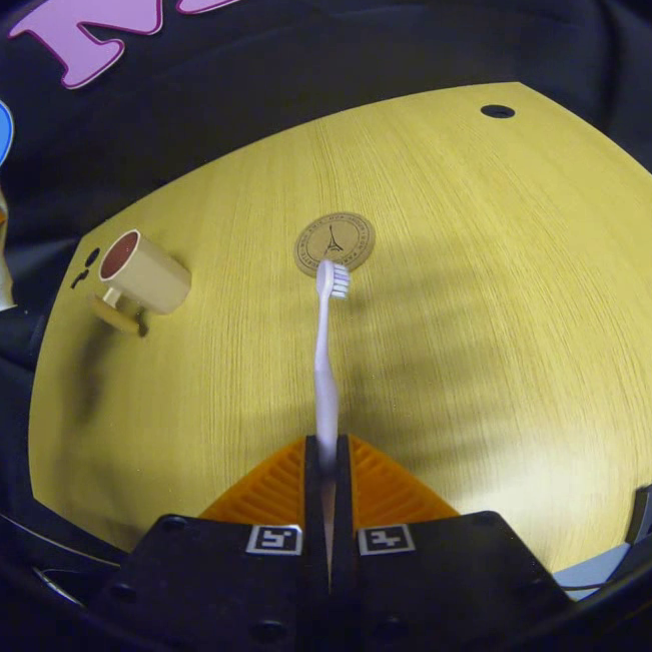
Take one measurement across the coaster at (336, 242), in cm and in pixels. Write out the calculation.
Real size ≈ 8.8 cm
Opposite edges: (294, 249), (373, 236)
Apparent size = sqrt((373 - 294)^2 + (249 - 236)^2) = 80 px
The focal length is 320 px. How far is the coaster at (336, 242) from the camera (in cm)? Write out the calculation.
Distance from the camera = focal length * real size / apparent size = 320 * 8.8 / 80 = 35.2 cm
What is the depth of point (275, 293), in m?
0.330
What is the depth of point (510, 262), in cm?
25.4
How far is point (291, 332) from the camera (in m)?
0.300
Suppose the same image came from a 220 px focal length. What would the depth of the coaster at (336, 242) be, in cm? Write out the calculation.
Distance from the camera = focal length * real size / apparent size = 220 * 8.8 / 80 = 24.2 cm
